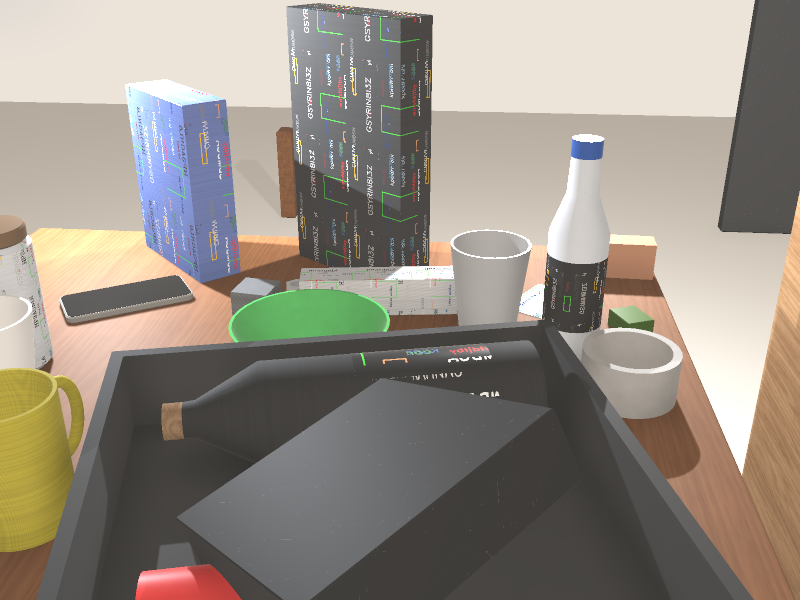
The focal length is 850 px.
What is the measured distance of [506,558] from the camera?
61.7cm

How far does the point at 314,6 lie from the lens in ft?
3.350

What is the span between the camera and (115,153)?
4399 millimetres

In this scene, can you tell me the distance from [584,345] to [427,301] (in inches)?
8.77

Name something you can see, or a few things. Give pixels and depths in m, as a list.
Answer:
- mug [35, 455]: 0.609 m

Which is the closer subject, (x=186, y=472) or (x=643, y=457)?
(x=643, y=457)

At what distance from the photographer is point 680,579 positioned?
54.8cm

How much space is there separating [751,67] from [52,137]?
11.709ft

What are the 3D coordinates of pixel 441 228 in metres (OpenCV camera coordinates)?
(0.164, -0.283, 3.378)

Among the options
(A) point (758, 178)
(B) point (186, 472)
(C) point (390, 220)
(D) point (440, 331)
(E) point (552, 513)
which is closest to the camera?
(E) point (552, 513)

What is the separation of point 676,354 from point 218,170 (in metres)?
0.571

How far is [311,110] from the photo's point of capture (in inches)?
41.34

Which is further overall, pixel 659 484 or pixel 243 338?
pixel 243 338

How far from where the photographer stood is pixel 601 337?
84.0 cm

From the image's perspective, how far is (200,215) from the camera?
1.039m

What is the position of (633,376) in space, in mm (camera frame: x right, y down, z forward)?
(211, 69, 771)

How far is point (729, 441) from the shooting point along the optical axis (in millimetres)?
2037

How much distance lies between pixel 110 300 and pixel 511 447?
0.695m
